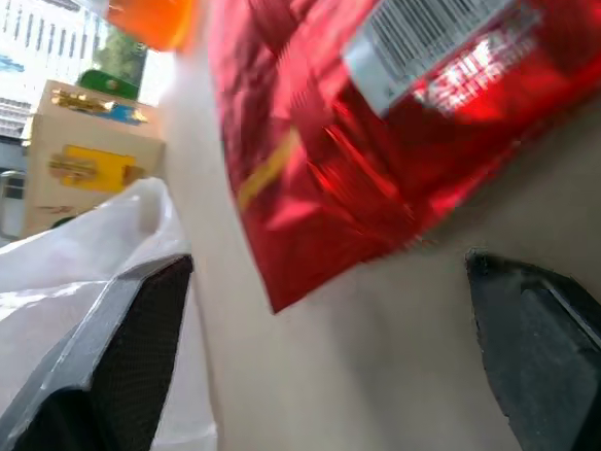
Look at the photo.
- Out of the spot at pixel (x=410, y=350) and the spot at pixel (x=488, y=25), which one is the farther away? Answer in a sentence.
- The spot at pixel (x=410, y=350) sits farther back.
- Of the spot at pixel (x=361, y=25) and the spot at pixel (x=573, y=375), which lies nearer to the camera? Answer in a sentence.
- I'd say the spot at pixel (x=573, y=375).
- What is the direct line distance between the spot at pixel (x=488, y=25) and the spot at pixel (x=361, y=25)? Tell me briefly.
- 28 mm or so.
